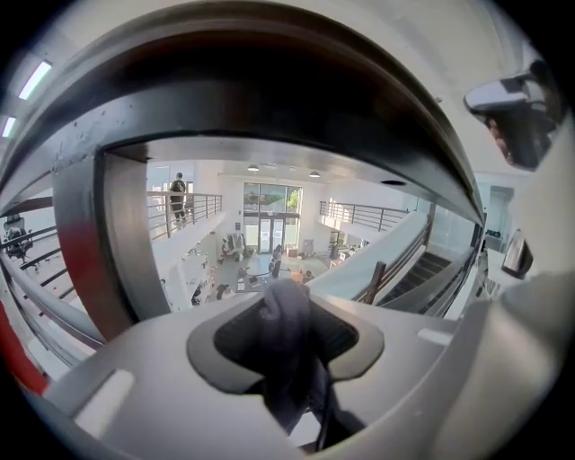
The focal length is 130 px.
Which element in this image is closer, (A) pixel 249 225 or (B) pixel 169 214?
(B) pixel 169 214

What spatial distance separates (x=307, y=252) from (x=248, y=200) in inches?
179.54

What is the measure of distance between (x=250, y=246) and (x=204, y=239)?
244.1 centimetres

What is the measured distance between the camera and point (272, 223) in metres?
7.490

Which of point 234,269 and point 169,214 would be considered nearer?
point 169,214

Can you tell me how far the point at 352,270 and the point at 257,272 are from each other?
4.516 m

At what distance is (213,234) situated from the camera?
20.156 ft

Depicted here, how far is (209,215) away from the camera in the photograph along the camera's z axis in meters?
4.760

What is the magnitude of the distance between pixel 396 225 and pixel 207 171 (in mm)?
5669

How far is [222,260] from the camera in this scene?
6.437 metres

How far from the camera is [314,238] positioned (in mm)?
8094

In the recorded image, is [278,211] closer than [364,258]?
No

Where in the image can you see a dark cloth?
[287, 346]

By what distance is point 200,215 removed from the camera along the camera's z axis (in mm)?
3903

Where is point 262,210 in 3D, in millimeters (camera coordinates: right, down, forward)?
(-1274, -1073, 7187)

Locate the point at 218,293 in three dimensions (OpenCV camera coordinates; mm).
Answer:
(-1659, 1549, 2944)

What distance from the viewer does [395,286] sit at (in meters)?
2.367

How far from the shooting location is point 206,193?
429.6 cm
